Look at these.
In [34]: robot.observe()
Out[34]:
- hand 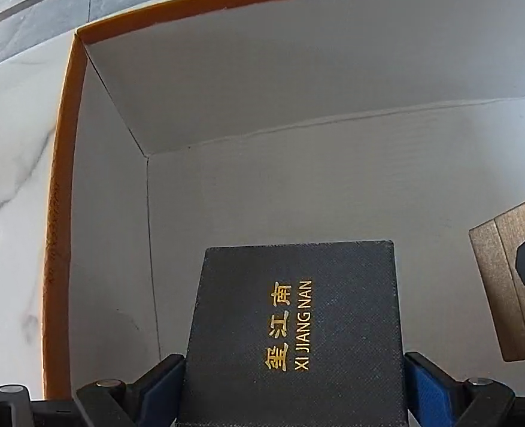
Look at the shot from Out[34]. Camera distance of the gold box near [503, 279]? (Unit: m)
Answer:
Approx. 0.153 m.
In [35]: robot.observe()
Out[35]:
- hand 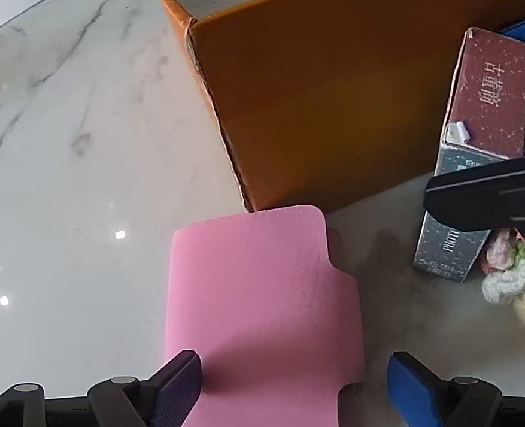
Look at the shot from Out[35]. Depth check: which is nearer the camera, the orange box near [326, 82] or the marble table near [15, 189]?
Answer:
The orange box.
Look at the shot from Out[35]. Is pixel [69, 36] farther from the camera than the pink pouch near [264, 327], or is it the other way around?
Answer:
Pixel [69, 36].
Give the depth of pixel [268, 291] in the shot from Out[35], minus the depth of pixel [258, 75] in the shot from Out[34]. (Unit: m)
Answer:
-0.081 m.
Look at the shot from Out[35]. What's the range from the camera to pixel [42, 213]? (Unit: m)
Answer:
Approx. 0.245 m.
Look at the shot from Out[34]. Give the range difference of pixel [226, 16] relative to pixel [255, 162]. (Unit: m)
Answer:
Approx. -0.073 m.
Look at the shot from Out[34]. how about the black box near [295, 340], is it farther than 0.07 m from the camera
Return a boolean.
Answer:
True
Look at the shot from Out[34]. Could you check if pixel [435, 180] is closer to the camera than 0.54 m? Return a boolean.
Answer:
True
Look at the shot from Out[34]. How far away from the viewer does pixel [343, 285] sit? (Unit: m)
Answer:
Approx. 0.140 m.
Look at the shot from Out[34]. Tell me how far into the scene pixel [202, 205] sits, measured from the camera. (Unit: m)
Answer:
Approx. 0.265 m.
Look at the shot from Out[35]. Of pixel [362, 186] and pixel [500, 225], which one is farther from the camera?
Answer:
Pixel [362, 186].
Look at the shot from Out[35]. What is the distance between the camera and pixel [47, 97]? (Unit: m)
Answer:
Approx. 0.305 m.
